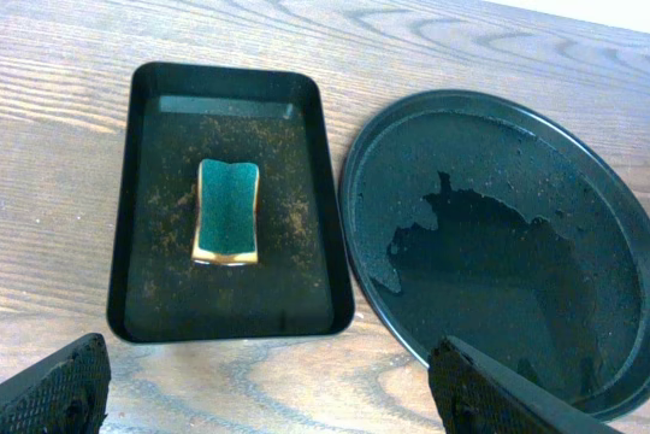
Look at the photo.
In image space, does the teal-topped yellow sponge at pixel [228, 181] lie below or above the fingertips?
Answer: Above.
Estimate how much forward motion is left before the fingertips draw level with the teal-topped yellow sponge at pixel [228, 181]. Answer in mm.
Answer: Around 255 millimeters.
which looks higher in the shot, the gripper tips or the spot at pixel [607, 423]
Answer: The gripper tips.
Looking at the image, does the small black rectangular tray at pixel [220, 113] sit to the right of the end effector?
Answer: Nope.
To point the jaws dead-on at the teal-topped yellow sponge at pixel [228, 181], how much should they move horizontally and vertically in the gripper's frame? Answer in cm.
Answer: 3.7 centimeters to the left and 5.2 centimeters down.
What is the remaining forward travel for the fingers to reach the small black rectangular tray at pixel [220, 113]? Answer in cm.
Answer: Around 34.8 centimeters.
